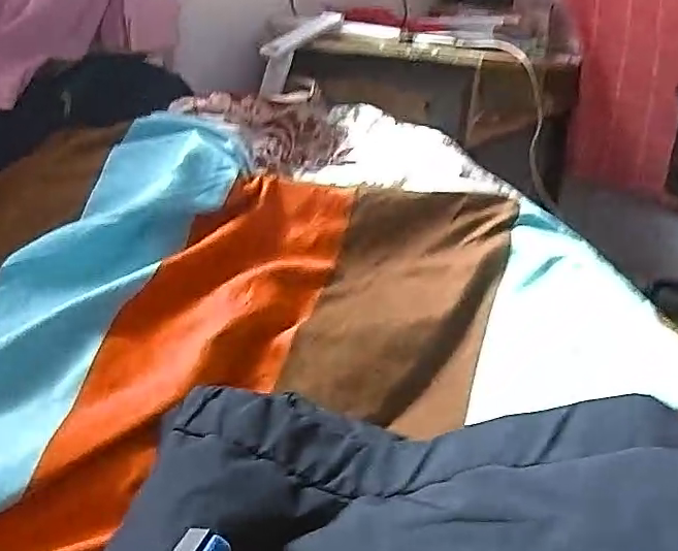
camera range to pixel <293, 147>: 0.871 m.
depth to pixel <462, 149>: 0.991 m.
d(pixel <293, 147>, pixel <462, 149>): 0.286 m.
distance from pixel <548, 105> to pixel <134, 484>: 1.497 m.
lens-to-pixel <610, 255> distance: 1.905 m.
